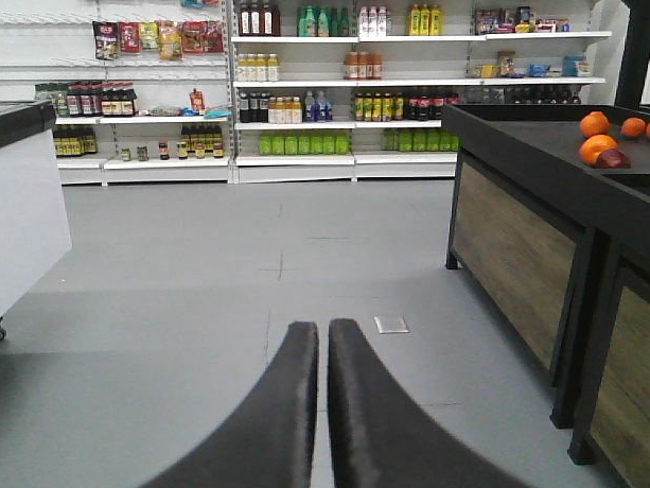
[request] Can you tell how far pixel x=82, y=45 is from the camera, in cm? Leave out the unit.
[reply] 384
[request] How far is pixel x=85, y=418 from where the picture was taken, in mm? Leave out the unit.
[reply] 1531
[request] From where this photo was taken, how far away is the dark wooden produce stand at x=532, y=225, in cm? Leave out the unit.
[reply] 157
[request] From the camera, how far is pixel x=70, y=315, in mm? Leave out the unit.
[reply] 2075
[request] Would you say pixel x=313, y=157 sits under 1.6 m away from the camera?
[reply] No
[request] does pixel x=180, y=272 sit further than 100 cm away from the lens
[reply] Yes
